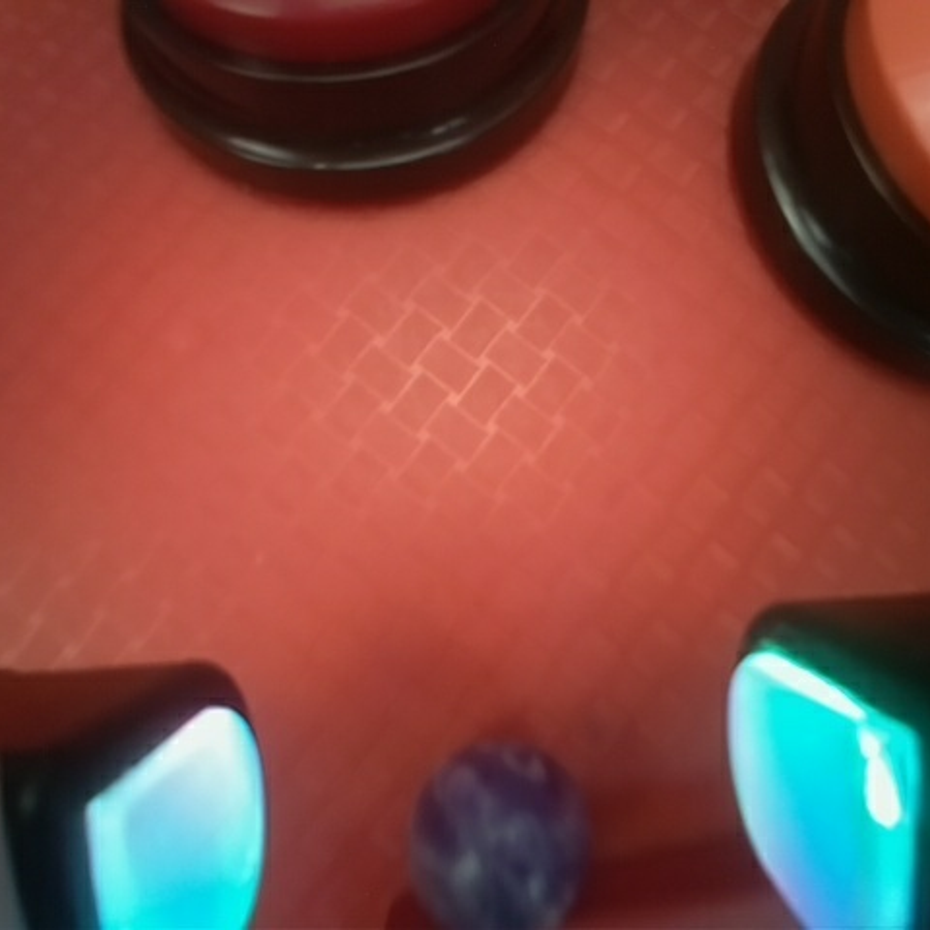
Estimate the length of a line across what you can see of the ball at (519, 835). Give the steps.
Real size ≈ 2.5 cm
Opposite edges: (411, 835), (588, 835)
Apparent size = 588 - 411 = 177 px
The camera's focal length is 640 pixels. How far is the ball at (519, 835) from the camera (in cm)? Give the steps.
Depth = focal length · real size / apparent size = 640 · 2.5 / 177 = 9.0 cm
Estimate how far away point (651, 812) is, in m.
0.108
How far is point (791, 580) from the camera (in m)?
0.115
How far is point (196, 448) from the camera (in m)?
0.110
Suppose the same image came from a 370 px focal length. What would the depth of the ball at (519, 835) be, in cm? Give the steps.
Depth = focal length · real size / apparent size = 370 · 2.5 / 177 = 5.2 cm
